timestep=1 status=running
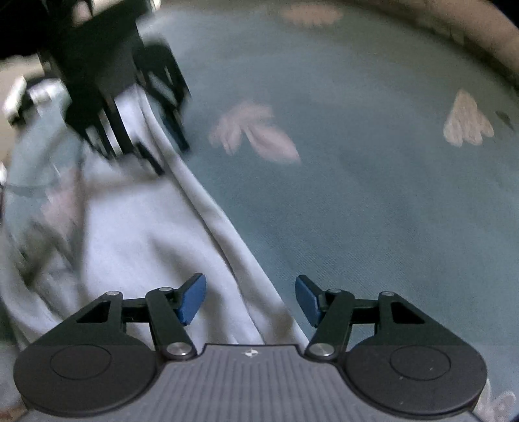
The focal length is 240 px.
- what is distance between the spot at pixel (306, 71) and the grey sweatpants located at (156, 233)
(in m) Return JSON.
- {"result_m": 0.284}
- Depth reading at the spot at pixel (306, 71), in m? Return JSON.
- {"result_m": 0.282}
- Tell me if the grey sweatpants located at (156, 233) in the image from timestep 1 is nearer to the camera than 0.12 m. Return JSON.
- {"result": false}
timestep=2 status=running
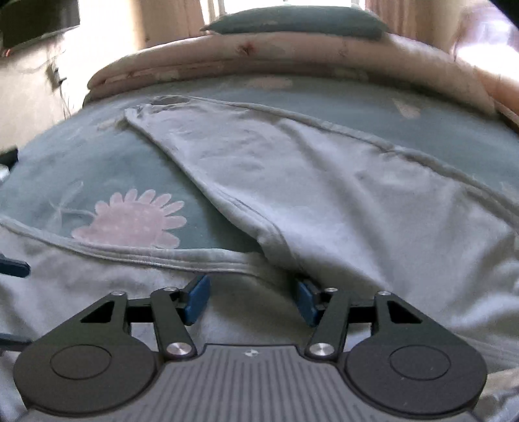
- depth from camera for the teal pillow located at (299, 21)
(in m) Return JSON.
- {"result_m": 0.592}
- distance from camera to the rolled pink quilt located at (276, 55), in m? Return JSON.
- {"result_m": 0.640}
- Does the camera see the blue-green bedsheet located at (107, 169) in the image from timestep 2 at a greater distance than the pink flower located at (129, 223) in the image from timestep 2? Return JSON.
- {"result": true}
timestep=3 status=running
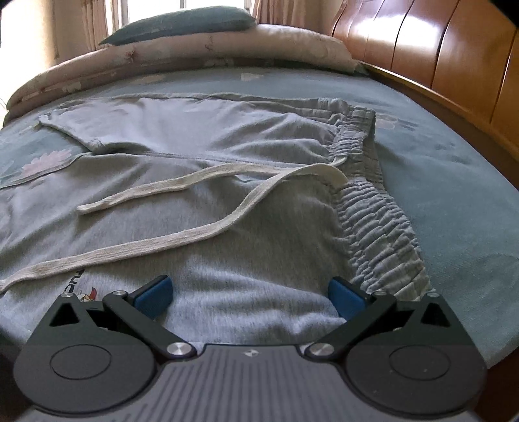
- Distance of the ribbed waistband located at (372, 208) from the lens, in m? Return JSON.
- {"result_m": 0.146}
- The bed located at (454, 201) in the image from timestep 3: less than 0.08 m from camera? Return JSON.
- {"result": false}
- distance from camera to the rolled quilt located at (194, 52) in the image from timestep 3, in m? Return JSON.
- {"result_m": 0.728}
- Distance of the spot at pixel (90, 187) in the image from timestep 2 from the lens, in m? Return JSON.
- {"result_m": 0.273}
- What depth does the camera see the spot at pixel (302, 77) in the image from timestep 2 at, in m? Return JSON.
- {"result_m": 0.639}
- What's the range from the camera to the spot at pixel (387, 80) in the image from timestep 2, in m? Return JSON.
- {"result_m": 0.592}
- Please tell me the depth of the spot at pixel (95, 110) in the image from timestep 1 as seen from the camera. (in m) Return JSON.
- {"result_m": 0.168}
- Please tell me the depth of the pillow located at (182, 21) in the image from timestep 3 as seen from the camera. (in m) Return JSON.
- {"result_m": 0.690}
